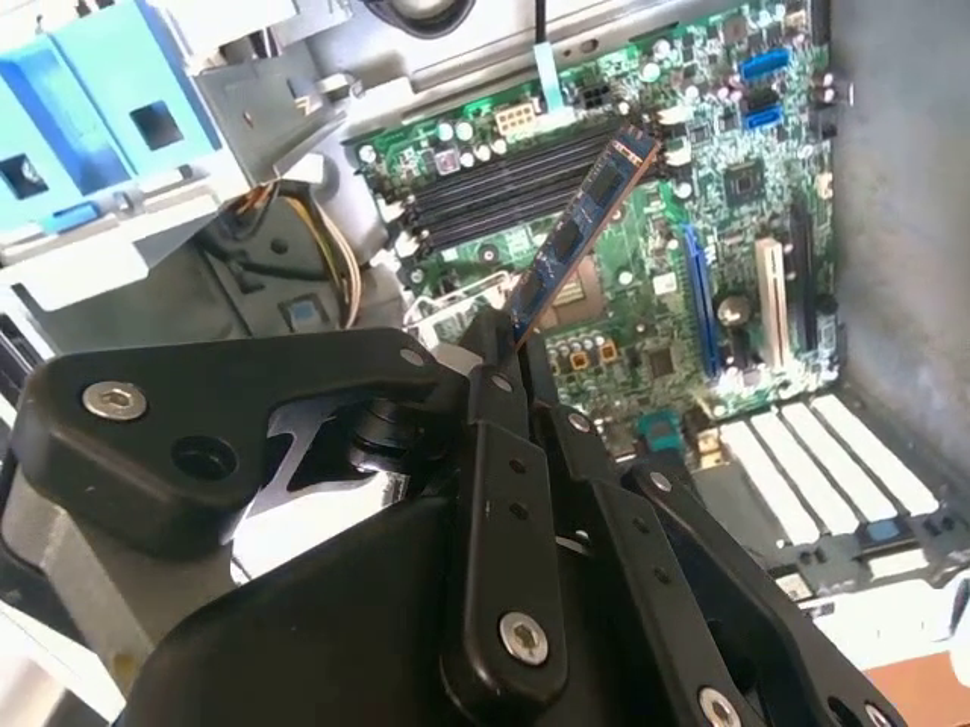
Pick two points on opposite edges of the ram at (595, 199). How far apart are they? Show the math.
Real size ≈ 5.3 cm
Edge pixels: (511, 317), (644, 133)
Size in pixels = √((644 − 511)² + (317 − 133)²) = 227 px
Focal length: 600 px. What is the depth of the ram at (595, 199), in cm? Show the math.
Depth = focal length × real size / size in pixels = 600 × 5.3 / 227 = 14.0 cm
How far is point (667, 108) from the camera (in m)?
0.307
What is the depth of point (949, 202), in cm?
25.3
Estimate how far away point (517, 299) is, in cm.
15.5
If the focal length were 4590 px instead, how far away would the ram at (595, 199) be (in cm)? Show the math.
Depth = focal length × real size / size in pixels = 4590 × 5.3 / 227 = 107.2 cm
